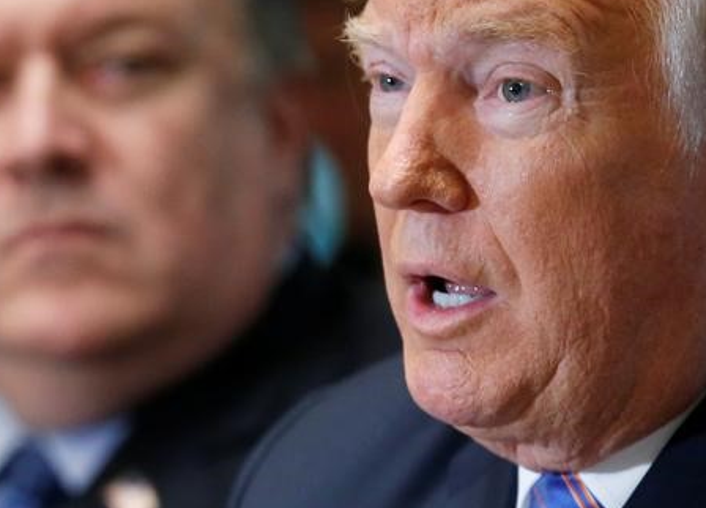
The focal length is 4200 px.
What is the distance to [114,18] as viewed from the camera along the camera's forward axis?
5295 millimetres

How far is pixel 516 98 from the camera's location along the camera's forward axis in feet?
10.4

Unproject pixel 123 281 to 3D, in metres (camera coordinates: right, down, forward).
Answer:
(-0.29, 0.03, 5.28)

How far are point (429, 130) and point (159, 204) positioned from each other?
2.12 m

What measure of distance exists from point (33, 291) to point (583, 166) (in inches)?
89.9

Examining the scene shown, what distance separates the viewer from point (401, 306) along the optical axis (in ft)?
10.9

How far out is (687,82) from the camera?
3.15 m

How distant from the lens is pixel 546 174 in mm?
3139

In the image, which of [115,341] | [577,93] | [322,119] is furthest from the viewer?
[322,119]

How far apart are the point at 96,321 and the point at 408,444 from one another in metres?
1.53

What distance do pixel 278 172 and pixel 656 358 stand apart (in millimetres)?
2469

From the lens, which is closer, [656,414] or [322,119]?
[656,414]

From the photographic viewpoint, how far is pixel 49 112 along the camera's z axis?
525cm

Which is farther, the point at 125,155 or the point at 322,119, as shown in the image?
the point at 322,119

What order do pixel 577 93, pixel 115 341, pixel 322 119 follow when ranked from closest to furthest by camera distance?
pixel 577 93
pixel 115 341
pixel 322 119

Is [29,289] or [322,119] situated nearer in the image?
[29,289]

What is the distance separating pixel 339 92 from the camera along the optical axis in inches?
298

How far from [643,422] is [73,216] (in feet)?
6.93

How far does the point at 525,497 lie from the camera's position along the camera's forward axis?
11.4ft

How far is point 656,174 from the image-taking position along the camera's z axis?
10.4ft

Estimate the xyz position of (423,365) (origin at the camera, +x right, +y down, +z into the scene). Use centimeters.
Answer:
(5, 9, 327)

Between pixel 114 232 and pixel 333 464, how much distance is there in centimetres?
155

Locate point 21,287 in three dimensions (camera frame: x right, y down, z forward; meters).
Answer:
(-0.42, 0.04, 5.36)
